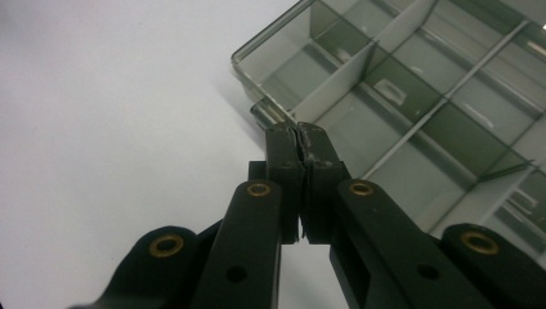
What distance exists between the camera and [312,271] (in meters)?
0.162

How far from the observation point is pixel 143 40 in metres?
0.217

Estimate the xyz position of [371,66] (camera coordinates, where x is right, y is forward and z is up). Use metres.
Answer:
(0.060, 0.170, 0.054)

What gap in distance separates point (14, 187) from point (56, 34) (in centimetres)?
12.6

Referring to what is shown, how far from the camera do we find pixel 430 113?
0.460ft

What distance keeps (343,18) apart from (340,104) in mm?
53

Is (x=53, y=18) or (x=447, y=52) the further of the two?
(x=53, y=18)

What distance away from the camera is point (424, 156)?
0.173 metres

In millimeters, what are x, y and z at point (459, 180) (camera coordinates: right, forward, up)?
(112, 167, -16)

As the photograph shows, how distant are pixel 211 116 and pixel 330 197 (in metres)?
0.133

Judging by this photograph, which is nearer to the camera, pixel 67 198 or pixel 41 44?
pixel 67 198

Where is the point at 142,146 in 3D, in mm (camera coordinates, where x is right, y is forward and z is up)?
(-90, 193, 6)

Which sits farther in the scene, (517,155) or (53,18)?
(53,18)

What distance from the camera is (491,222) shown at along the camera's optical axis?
0.159 meters

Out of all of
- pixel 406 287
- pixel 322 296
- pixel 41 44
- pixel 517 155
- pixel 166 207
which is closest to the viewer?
pixel 406 287

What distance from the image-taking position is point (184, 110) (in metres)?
0.197

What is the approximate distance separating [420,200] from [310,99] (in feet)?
0.295

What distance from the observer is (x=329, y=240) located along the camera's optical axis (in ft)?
0.275

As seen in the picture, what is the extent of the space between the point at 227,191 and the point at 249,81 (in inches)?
2.75

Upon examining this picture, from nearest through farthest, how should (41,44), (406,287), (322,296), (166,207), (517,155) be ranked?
(406,287)
(517,155)
(322,296)
(166,207)
(41,44)

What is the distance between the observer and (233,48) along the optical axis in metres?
0.208

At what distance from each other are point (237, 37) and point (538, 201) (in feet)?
0.713

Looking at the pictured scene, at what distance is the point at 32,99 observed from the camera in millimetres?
211
